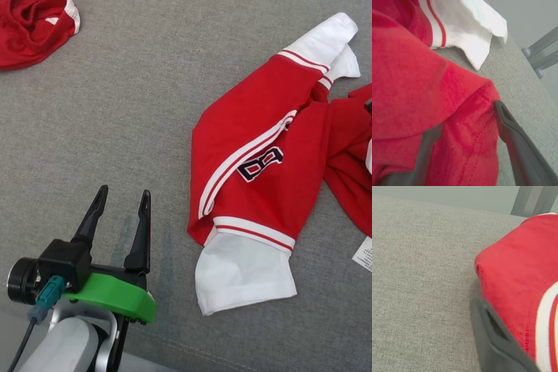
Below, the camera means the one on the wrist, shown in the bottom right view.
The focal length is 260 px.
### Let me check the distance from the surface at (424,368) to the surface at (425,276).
10.1 centimetres

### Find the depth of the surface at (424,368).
18.2 centimetres

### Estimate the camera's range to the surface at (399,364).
17.9 centimetres

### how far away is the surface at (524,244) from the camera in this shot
25.8 centimetres

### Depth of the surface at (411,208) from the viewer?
38.8 centimetres

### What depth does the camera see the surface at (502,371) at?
7.9 centimetres

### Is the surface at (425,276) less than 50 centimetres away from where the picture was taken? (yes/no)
Yes

